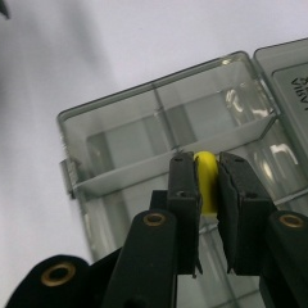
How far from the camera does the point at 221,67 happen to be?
7.17 inches

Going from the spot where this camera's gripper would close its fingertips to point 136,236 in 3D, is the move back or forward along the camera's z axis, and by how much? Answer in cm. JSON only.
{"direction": "back", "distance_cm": 4.8}

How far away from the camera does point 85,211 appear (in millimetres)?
165

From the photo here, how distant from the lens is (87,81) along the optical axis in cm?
23.3

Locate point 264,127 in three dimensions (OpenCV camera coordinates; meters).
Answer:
(0.073, -0.017, 0.176)

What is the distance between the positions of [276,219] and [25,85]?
9.11 inches

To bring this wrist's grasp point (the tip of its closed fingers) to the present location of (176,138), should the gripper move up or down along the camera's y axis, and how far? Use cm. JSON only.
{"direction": "up", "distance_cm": 2.1}

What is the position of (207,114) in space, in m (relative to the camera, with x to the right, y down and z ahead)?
(0.041, -0.030, 0.211)

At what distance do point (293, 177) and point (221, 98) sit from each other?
79mm

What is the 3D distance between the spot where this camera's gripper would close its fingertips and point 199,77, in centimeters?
9.7

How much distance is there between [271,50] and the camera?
187mm

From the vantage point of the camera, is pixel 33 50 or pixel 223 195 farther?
pixel 33 50

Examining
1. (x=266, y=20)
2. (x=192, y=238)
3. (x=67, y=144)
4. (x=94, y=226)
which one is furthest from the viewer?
(x=266, y=20)

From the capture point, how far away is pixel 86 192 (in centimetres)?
17.6

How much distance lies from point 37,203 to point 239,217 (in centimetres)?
17.6

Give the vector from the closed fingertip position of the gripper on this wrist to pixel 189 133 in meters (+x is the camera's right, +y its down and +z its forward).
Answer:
(0.008, -0.025, 0.098)

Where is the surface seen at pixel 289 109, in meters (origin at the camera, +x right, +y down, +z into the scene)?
(0.095, -0.031, 0.186)

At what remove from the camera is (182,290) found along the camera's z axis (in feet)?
0.583

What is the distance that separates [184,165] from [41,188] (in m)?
0.153

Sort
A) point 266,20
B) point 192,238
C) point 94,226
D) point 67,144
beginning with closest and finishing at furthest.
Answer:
point 192,238 < point 67,144 < point 94,226 < point 266,20

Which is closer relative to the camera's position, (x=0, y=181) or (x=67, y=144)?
(x=67, y=144)

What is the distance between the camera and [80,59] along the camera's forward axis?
9.42 inches

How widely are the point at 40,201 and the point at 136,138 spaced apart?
84mm

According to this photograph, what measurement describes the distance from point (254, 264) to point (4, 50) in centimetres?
26.6

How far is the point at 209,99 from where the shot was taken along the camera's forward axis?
0.702 ft

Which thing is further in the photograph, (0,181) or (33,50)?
(33,50)

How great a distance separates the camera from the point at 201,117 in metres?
0.211
